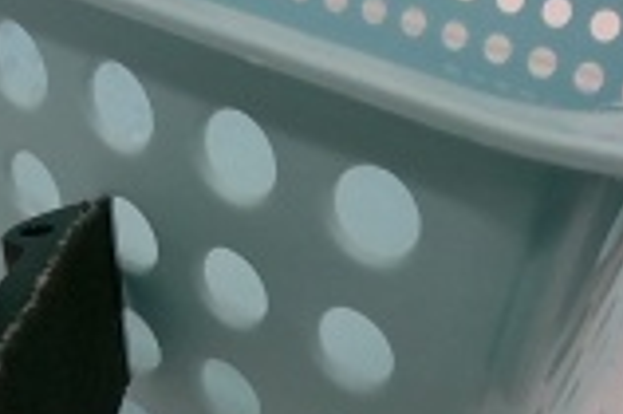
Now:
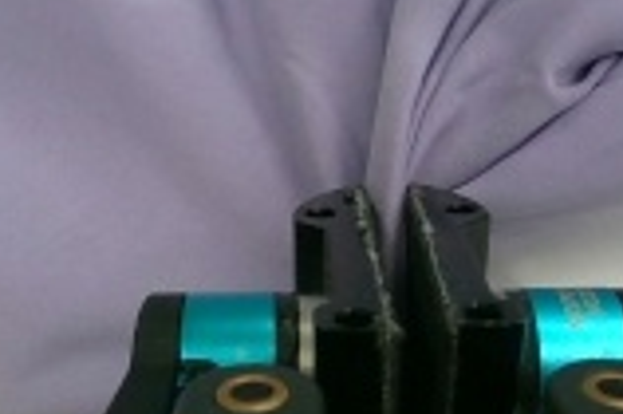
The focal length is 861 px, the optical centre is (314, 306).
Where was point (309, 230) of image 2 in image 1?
on the gripper
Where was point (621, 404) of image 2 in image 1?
on the gripper
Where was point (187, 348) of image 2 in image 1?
on the gripper
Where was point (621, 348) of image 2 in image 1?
on the gripper
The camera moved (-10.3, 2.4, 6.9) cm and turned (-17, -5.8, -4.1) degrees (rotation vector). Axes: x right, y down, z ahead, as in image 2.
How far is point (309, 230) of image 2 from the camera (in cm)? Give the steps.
In image 1: it moves with the camera, so can't triangulate
Estimated depth ≈ 9.8 cm
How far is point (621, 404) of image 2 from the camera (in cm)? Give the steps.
In image 1: it moves with the camera, so can't triangulate
Estimated depth ≈ 6.8 cm
